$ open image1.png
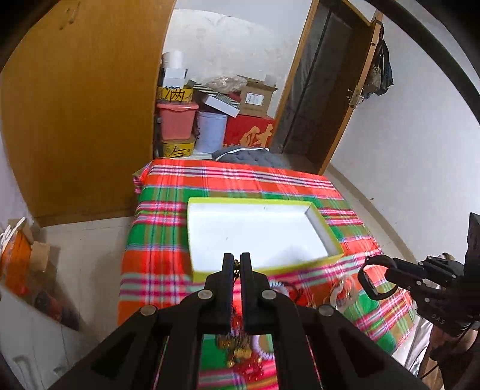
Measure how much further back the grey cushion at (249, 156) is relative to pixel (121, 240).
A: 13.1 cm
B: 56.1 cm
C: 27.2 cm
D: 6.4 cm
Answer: C
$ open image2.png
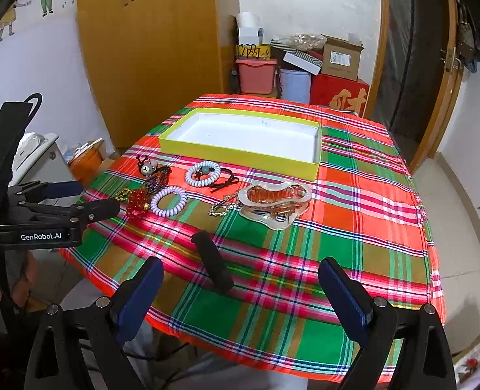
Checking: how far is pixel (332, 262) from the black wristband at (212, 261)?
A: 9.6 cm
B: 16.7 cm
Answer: A
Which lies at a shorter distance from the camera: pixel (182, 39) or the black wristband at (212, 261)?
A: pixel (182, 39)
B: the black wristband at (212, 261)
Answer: B
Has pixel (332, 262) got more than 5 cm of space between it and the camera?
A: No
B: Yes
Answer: B
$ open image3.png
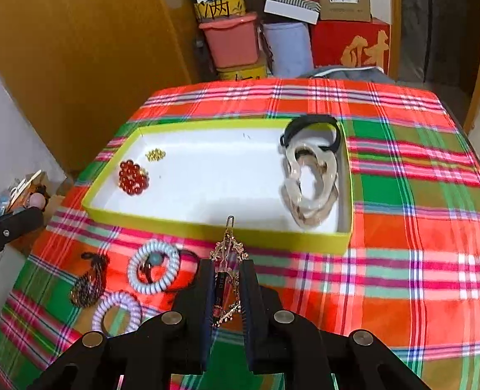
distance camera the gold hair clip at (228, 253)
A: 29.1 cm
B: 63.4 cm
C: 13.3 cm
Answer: C
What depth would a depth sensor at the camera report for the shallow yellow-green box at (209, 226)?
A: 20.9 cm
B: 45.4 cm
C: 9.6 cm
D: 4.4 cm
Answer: A
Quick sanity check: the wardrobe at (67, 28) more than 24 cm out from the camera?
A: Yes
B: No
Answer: A
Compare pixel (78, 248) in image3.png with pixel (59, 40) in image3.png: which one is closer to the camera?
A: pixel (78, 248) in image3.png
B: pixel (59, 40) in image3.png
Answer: A
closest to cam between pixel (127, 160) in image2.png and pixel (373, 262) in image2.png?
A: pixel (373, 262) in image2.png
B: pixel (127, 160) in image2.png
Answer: A
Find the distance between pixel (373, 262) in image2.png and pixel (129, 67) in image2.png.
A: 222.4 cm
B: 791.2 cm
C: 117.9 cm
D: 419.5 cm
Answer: C
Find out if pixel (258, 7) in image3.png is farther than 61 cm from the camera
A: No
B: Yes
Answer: B
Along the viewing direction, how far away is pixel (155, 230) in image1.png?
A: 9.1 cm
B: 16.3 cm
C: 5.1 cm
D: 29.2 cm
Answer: D
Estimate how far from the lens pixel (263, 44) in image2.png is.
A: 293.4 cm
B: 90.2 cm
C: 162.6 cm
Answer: B
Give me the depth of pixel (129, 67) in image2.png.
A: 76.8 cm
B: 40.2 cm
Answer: A
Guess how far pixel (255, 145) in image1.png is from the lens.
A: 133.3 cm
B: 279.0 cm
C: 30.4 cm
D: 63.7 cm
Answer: A
